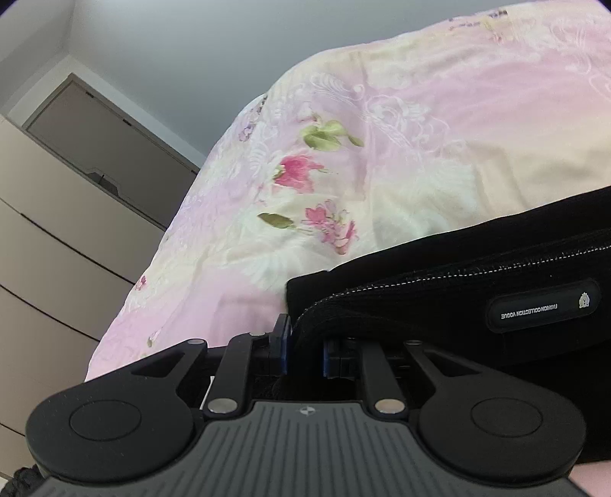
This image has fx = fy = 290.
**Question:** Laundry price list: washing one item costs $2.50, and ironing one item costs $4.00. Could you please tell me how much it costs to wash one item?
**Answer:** Washing one item costs $2.50.

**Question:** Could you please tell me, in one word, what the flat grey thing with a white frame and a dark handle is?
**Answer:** Door

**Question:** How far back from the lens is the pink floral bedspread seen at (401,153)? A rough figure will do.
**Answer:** 0.30 meters

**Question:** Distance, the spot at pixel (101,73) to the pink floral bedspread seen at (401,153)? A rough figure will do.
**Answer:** 3.26 meters

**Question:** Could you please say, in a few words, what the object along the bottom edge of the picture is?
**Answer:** A black gripper

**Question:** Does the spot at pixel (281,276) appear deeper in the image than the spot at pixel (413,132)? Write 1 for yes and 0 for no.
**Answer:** 0

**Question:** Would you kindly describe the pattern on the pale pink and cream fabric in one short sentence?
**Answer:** It has a floral pattern with pink flowers and green leaves.

